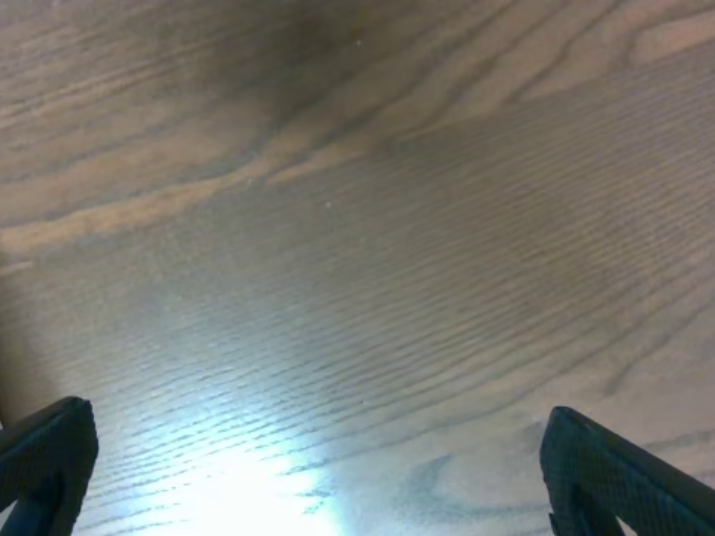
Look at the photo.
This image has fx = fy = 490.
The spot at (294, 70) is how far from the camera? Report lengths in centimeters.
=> 26.9 centimeters
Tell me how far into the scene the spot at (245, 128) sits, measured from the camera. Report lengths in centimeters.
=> 26.6 centimeters
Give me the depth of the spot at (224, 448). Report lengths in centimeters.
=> 27.0 centimeters
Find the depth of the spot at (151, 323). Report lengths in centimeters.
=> 26.2 centimeters
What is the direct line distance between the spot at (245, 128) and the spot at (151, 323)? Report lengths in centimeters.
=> 12.2 centimeters
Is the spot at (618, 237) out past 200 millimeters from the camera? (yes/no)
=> Yes
